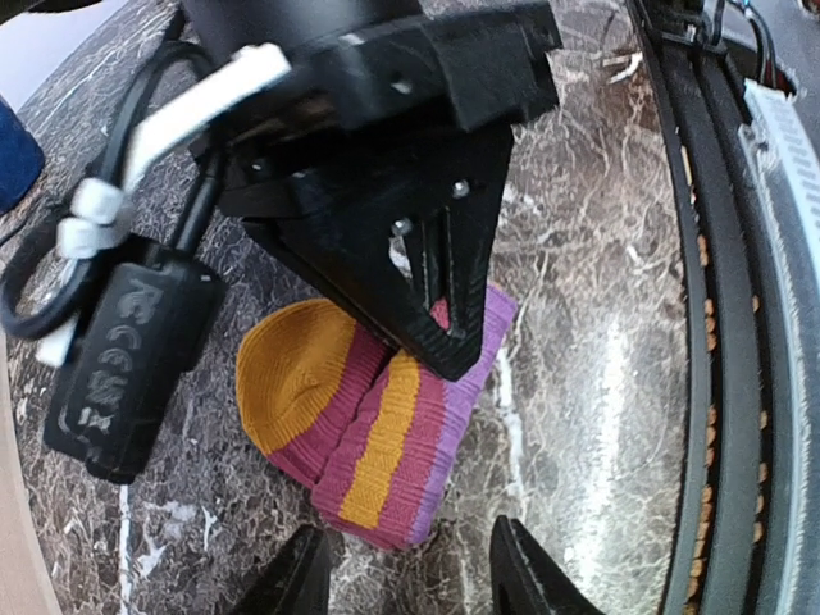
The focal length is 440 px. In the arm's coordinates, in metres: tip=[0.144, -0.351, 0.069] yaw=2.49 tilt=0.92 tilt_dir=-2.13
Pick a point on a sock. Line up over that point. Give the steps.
Sock: at (379, 487)
Where the gripper would land: (420, 535)
Error right in the picture ≈ -0.011 m
Error up in the picture ≈ 0.014 m
Picture right, in the arm's axes = (cos(yaw), sin(yaw)) = (cos(2.49), sin(2.49)) = (-0.795, 0.606)
Picture up, in the arm's axes = (-sin(yaw), cos(yaw)) = (-0.606, -0.795)
Move = error right × picture right + error up × picture up = -0.011 × (-0.795, 0.606) + 0.014 × (-0.606, -0.795) = (0.000, -0.018) m
New position = tip + move = (0.144, -0.351) + (0.000, -0.018) = (0.144, -0.369) m
Distance to move = √(0.000² + (-0.018)²) = 0.018 m
Lined up before the move (within 0.02 m)? 0.018 < 0.02, so yes
